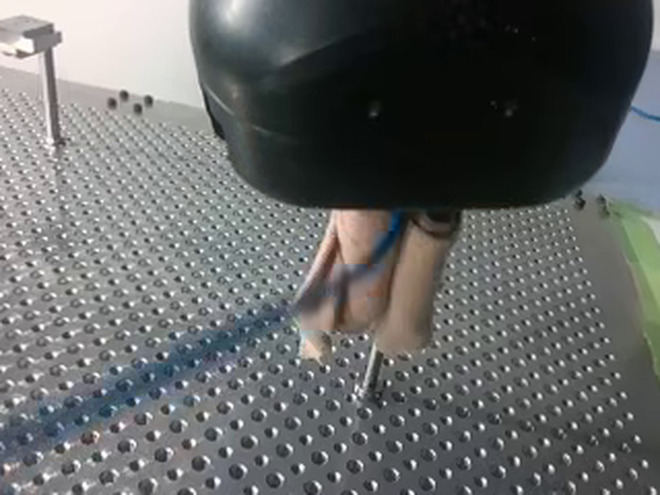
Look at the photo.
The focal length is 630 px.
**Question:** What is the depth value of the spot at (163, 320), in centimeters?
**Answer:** Depth: 42.6 centimeters.

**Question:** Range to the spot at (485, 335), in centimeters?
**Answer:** About 46.0 centimeters.

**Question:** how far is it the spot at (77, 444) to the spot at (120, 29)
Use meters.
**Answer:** That's roughly 0.951 meters.

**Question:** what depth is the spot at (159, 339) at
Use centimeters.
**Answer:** Estimated at 41.0 centimeters.

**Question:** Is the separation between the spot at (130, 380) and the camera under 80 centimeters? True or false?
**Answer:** True

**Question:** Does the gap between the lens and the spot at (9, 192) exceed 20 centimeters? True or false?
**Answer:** True

